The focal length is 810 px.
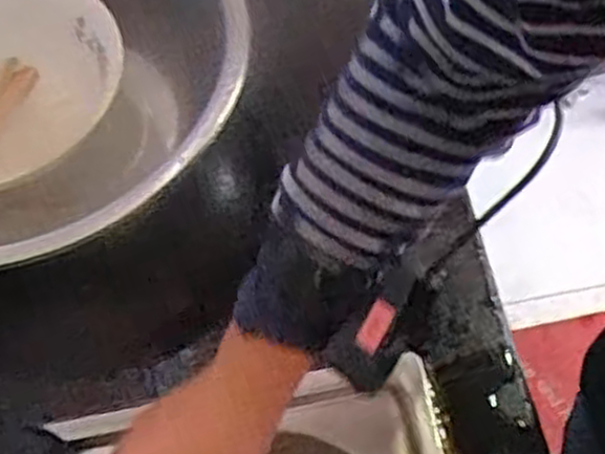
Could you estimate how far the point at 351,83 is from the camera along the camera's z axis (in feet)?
1.372

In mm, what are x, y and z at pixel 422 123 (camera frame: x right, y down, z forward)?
(61, -53, 405)

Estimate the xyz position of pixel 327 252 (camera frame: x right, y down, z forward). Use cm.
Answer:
(1.4, 1.3, 43.9)

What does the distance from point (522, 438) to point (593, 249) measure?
829 millimetres

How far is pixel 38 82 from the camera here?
0.729m

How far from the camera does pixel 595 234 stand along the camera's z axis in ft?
4.262

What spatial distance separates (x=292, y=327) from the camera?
0.446 meters

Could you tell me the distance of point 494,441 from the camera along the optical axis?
55.1 centimetres

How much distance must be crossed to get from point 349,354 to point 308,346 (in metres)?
0.023

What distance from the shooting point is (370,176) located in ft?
1.387

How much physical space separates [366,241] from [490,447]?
7.87 inches

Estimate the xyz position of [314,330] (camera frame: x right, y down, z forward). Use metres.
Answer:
(0.007, 0.055, 0.444)

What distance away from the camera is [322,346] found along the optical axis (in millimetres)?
441

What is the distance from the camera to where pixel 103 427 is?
1.913 ft

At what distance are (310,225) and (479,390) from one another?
0.216 metres

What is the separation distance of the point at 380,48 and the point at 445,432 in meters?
0.282

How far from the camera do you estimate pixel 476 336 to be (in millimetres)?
595
